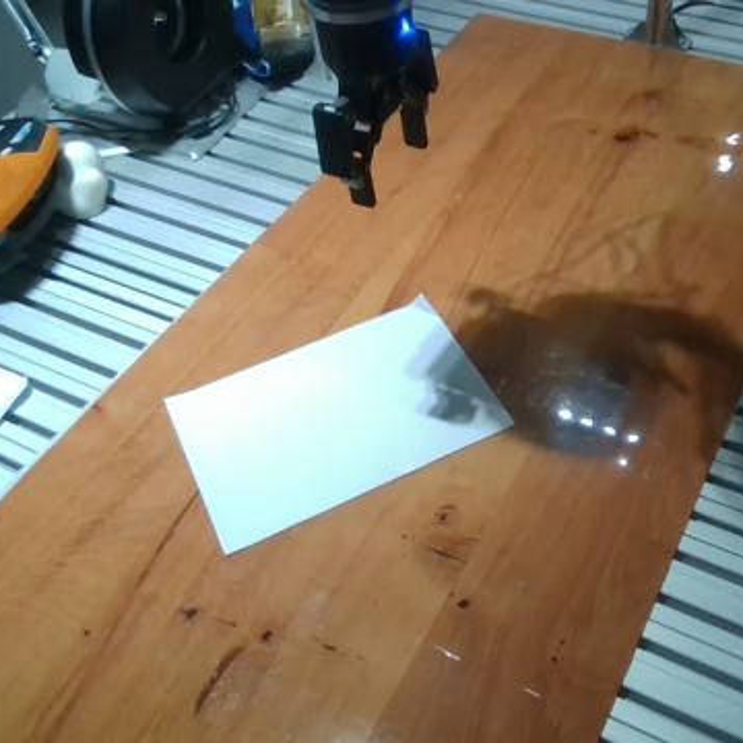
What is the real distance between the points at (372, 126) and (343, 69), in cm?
5.2
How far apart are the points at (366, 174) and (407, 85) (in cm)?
8.1
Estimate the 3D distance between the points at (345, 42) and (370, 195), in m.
0.13
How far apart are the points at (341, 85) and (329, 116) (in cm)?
3.1
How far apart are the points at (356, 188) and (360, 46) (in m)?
0.12
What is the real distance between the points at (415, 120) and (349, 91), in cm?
10.9
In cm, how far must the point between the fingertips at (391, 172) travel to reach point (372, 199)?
4.8
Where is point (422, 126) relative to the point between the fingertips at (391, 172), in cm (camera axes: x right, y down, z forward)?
2.7, -4.1, 0.5
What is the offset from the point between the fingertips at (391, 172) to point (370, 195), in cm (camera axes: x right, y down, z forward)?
-1.2, 2.8, -4.1
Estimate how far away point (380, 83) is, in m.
0.76
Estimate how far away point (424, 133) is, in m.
0.85
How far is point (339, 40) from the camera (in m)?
0.71
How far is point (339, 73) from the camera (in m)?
0.73
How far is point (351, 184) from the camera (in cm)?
78.9
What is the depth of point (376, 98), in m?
0.76
